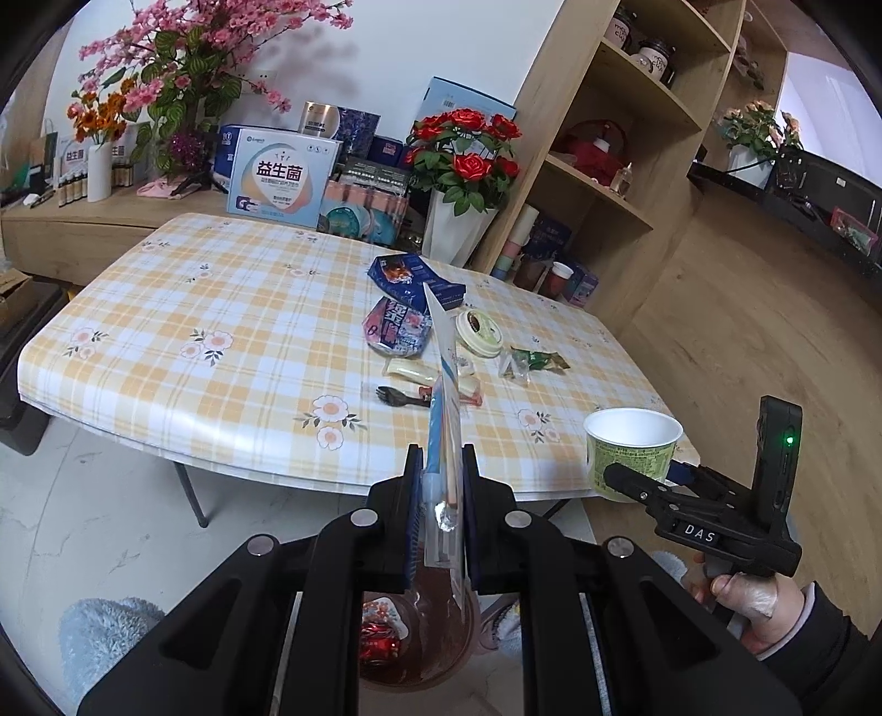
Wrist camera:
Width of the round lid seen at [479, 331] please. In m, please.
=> Maybe 0.087 meters.
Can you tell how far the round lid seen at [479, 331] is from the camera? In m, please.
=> Somewhere near 0.525 meters.
